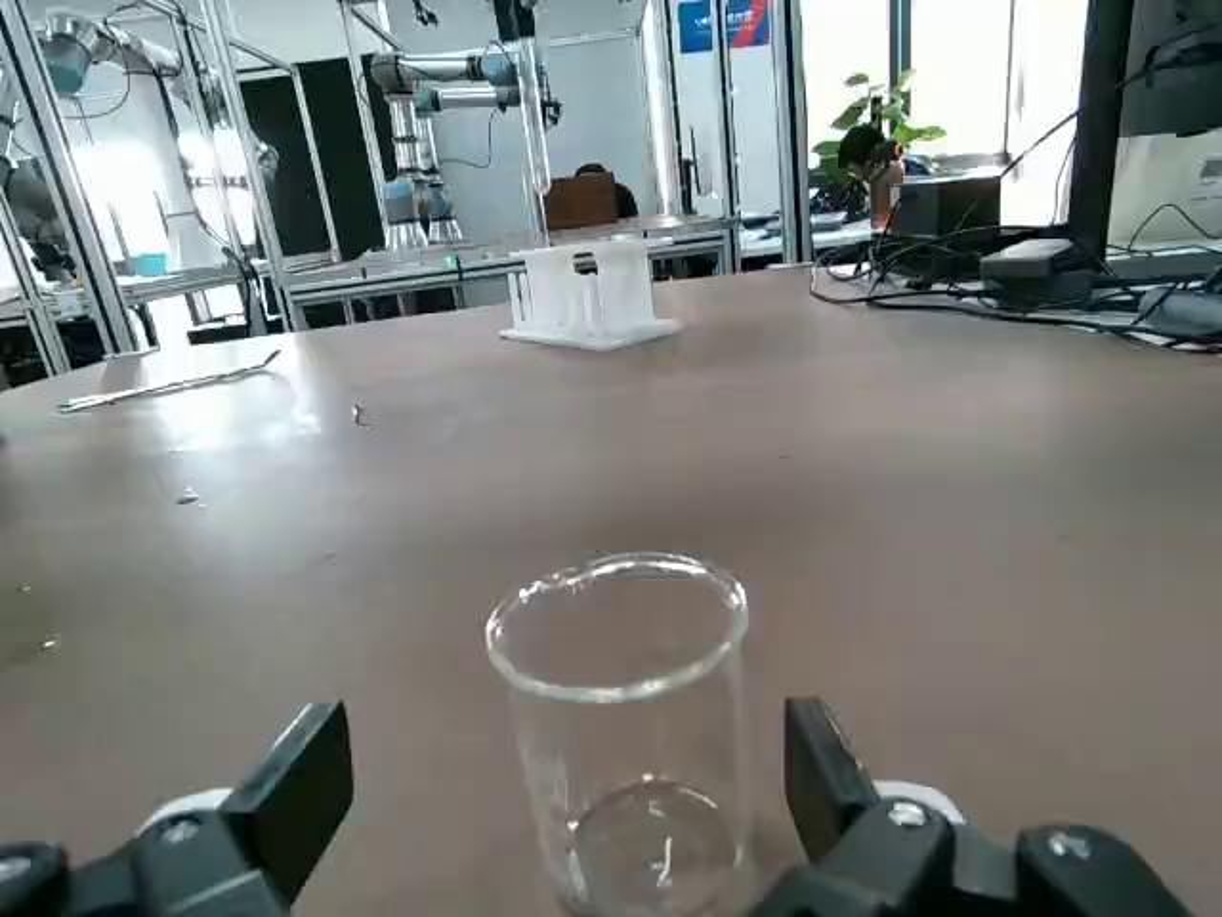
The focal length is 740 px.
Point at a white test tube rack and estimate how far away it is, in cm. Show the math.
Location: (600, 310)
Opposite edges: (580, 245), (593, 348)
Size in the image = √((593 - 580)² + (348 - 245)²) = 104 px
Real size ≈ 10.4 cm
Distance from the camera = focal length × real size / size in the image = 740 × 10.4 / 104 = 74.0 cm
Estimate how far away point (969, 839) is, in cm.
9.6
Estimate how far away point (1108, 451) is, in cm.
34.4
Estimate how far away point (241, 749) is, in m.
0.207
